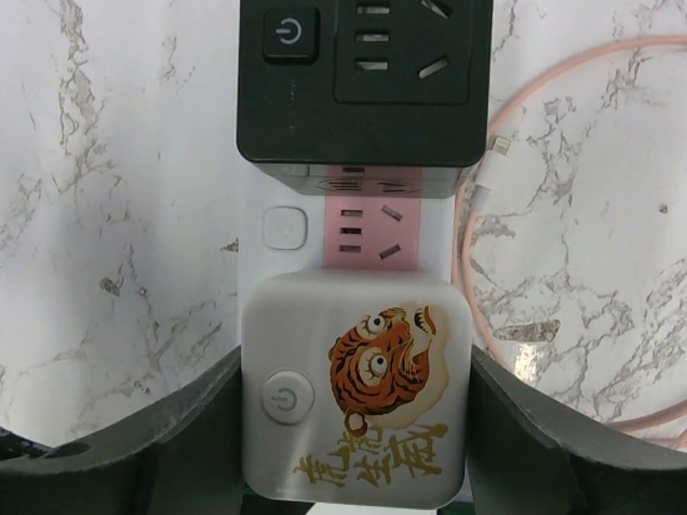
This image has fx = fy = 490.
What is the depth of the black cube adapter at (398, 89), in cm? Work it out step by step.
Actual size ≈ 5.8 cm
Opposite edges: (239, 86), (488, 92)
Apparent size = sqrt((488 - 239)^2 + (92 - 86)^2) = 249 px
Depth = focal length * actual size / apparent size = 490 * 5.8 / 249 = 11.4 cm
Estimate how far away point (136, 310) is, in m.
0.216
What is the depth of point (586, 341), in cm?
19.8
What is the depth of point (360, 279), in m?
0.120
